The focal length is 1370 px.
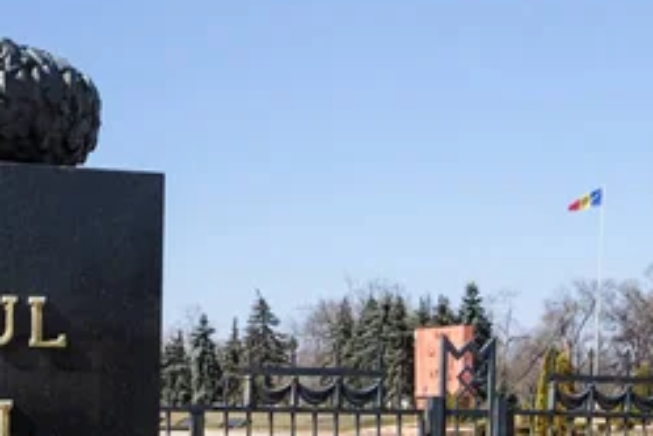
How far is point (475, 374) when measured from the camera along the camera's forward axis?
10934 millimetres

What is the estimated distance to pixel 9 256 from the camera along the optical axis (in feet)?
8.70

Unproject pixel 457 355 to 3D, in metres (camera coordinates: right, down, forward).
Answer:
(1.01, 1.07, 10.83)

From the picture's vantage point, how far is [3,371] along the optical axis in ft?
8.65

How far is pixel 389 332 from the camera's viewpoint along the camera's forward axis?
46.9 m

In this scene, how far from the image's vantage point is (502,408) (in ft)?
34.7

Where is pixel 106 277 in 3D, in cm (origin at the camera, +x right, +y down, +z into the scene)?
(-44, 12, 274)

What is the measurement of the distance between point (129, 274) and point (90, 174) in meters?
0.22

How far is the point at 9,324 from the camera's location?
2.65 metres

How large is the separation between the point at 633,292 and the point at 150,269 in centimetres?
6343

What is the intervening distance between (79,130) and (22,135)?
150mm

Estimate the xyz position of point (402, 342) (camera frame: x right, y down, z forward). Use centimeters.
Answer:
(236, 391, 4355)

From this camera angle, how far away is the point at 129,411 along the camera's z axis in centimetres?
275

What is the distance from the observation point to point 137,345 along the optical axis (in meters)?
2.76

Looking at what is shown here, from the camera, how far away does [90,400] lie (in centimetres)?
271

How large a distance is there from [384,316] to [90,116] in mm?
44959
